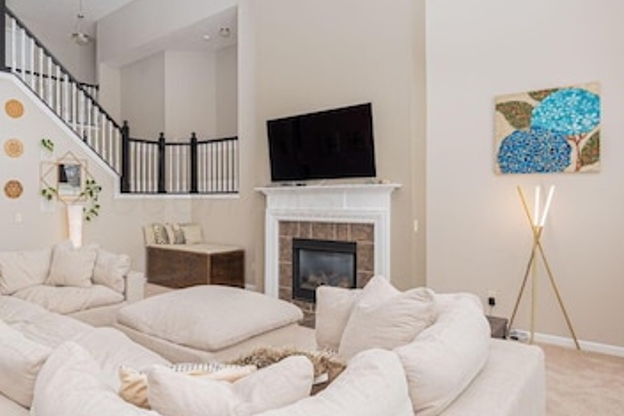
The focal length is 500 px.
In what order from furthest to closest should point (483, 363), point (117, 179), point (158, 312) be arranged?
point (117, 179) → point (158, 312) → point (483, 363)

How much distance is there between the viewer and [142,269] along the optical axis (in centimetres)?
714

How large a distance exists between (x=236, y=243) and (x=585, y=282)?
3.83 metres

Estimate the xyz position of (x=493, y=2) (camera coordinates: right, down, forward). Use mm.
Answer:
(1618, -1902, 4989)

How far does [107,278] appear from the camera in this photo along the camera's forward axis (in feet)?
15.1

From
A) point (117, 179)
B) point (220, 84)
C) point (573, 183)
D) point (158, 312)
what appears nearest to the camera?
point (158, 312)

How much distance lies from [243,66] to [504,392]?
520cm

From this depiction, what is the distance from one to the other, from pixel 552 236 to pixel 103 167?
5274mm

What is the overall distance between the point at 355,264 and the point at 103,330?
295cm

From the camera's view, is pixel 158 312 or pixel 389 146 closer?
pixel 158 312

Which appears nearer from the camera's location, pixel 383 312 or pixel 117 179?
pixel 383 312

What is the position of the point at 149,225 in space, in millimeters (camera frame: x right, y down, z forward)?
(-2408, 260, 7136)

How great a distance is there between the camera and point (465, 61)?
513 centimetres

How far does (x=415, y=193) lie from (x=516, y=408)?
329cm

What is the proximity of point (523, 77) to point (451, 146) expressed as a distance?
2.76 ft

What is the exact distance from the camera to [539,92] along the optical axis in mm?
4812

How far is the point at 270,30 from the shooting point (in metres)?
5.82

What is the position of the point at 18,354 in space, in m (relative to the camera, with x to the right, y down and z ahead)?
(-0.99, 0.50, 1.56)

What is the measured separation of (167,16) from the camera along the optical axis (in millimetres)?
7215

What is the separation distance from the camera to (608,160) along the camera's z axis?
4.63 m

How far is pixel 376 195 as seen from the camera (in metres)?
5.18

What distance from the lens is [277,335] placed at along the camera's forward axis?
3.31 meters

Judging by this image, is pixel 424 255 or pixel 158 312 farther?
pixel 424 255
